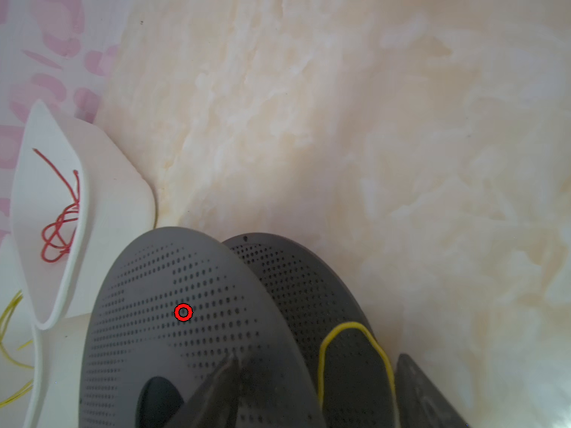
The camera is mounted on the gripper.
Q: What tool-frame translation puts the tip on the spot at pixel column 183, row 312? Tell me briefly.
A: 6.1cm left, 0.0cm up and 2.8cm forward to reach the spot at pixel column 183, row 312.
